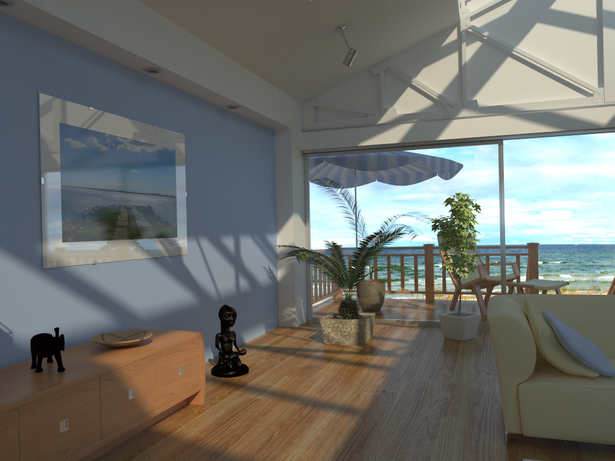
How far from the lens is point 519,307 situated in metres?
3.06

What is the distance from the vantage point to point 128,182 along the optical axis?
352 cm

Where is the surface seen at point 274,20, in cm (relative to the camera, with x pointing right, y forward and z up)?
(-26, 419, 166)

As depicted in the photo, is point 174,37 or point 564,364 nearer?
point 564,364

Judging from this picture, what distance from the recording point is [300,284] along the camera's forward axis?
6067 millimetres

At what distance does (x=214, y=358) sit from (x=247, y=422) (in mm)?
1594

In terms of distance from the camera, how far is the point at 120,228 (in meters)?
3.43

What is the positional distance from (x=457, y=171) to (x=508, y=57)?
127cm

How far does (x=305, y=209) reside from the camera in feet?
20.5

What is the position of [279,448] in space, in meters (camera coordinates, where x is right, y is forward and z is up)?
(-0.14, 2.65, -1.09)

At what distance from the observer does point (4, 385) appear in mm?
2260

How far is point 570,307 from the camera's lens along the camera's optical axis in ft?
10.3

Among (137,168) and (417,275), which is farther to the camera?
(417,275)

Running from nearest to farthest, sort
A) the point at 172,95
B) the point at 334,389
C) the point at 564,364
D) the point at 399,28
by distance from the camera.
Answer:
the point at 564,364 < the point at 334,389 < the point at 172,95 < the point at 399,28

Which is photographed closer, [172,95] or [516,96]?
[172,95]

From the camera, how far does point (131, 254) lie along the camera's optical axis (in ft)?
11.6

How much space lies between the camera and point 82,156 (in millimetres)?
3125

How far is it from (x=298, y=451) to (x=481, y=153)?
403 cm

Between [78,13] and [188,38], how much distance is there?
1130 mm

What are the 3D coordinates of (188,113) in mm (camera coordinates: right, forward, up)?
(-951, 4249, 932)

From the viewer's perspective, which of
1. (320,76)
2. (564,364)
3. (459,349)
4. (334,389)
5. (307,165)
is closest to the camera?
(564,364)

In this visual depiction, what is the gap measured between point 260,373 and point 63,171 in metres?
2.04

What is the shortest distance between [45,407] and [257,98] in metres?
3.53
